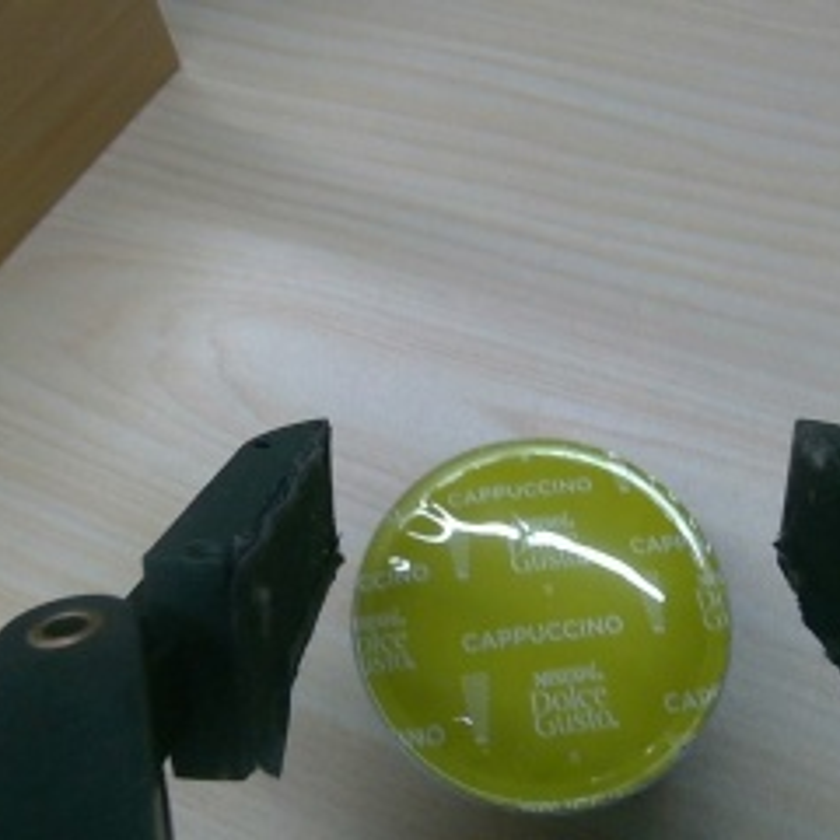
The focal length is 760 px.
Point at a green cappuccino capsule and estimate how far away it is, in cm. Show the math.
Location: (540, 628)
Opposite edges: (351, 624), (729, 624)
Size in the image = 729 - 351 = 378 px
True size ≈ 5.3 cm
Distance = focal length × true size / size in the image = 760 × 5.3 / 378 = 10.7 cm
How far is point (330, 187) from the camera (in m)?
0.200
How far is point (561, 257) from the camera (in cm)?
18.7
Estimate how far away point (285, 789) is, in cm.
12.7
